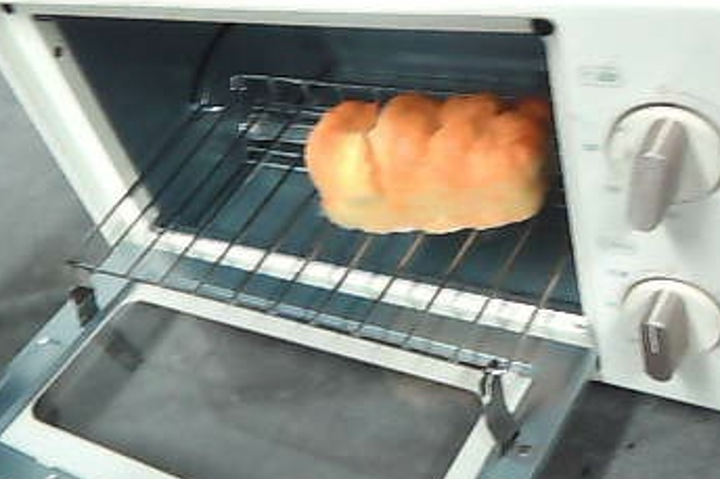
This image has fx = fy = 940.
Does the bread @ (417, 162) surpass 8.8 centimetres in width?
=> no
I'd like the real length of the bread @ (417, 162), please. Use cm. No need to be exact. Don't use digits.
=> eleven centimetres
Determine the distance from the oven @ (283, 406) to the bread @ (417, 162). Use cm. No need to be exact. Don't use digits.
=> fifteen centimetres
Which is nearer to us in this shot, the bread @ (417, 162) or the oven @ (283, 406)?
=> the bread
